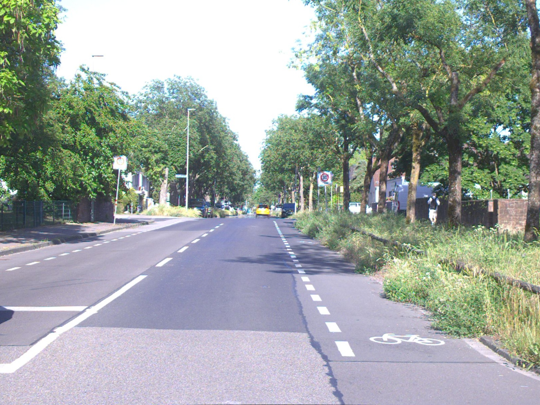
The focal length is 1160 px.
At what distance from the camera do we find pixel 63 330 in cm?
1177

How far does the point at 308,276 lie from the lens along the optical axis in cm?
2137

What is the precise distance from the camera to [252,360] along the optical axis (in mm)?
10192

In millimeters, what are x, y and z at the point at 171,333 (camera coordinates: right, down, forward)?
(-1007, 1331, 11796)

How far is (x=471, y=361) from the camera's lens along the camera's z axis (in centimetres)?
1045

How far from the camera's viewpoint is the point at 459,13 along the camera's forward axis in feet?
120

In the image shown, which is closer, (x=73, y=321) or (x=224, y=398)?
(x=224, y=398)

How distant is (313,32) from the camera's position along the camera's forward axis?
158 feet

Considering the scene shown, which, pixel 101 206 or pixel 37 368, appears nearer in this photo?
pixel 37 368

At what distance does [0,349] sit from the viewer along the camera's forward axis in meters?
10.6

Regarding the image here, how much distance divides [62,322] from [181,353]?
2.51 m

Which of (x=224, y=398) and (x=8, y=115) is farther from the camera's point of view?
(x=8, y=115)

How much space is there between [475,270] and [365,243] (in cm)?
1473

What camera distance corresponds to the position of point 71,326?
481 inches

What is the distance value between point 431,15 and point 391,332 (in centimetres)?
1978

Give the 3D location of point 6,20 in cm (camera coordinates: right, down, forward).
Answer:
(-711, -487, 3116)

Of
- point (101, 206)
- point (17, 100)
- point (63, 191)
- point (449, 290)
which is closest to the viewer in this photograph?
point (449, 290)

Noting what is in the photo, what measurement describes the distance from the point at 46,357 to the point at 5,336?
1.28 meters

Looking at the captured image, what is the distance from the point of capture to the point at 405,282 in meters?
17.1

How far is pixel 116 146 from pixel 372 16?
27092mm

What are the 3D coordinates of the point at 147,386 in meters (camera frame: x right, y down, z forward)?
(-0.92, 1.37, 8.69)

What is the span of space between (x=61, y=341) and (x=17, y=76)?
1818 centimetres

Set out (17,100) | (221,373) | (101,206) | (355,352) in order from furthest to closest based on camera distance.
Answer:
(101,206) > (17,100) > (355,352) > (221,373)
